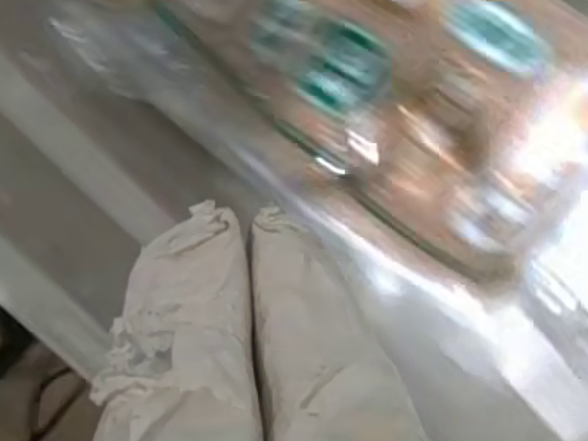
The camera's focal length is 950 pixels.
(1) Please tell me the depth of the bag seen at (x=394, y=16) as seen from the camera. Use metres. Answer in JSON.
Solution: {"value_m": 0.362}
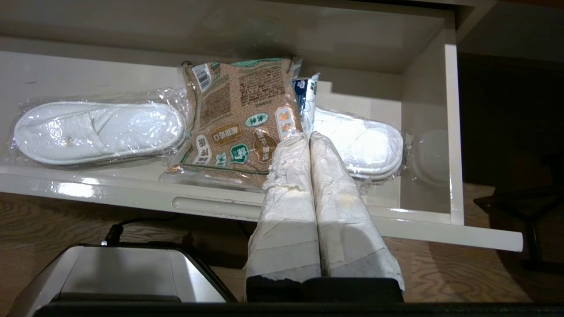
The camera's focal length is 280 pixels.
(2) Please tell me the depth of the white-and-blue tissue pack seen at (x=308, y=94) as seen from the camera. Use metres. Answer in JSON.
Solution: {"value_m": 0.432}
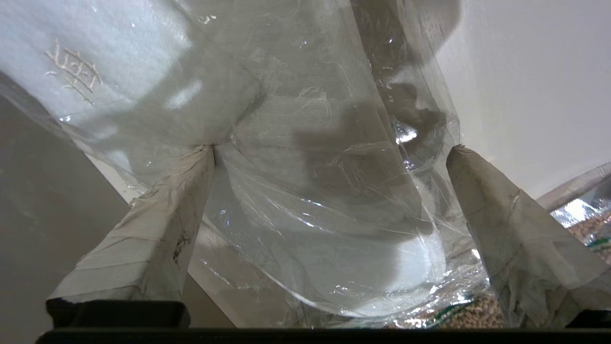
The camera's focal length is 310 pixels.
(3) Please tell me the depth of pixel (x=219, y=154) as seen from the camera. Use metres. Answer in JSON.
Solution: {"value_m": 0.281}
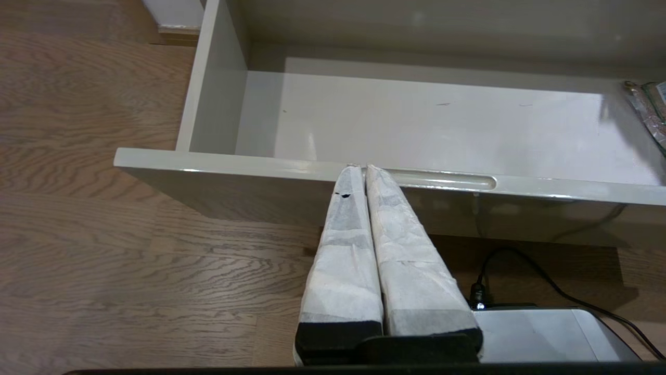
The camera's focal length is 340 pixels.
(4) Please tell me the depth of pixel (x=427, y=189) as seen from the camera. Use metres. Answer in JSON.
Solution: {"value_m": 0.311}
